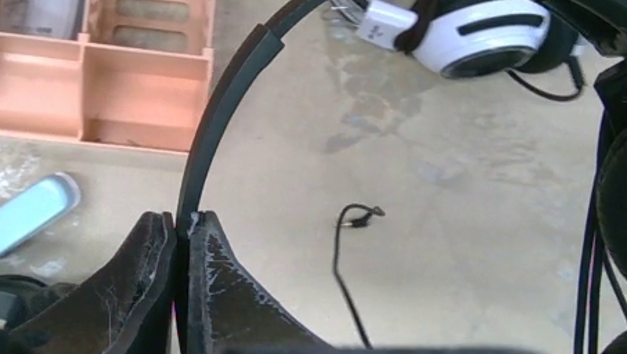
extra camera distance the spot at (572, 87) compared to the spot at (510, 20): 12.1 centimetres.
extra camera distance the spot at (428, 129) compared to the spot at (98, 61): 11.2 centimetres.
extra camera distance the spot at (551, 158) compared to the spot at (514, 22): 11.6 centimetres.
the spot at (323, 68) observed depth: 48.9 centimetres.
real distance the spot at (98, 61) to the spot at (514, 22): 29.1 centimetres.
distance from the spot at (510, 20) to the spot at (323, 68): 14.2 centimetres.
